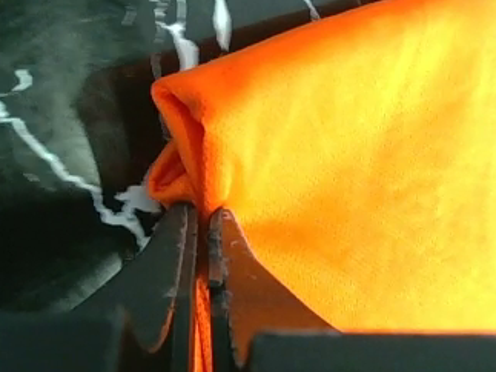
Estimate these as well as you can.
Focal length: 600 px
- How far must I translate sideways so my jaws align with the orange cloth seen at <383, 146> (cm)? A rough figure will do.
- right by 6 cm
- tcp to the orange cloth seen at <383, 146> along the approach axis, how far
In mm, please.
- approx. 49 mm
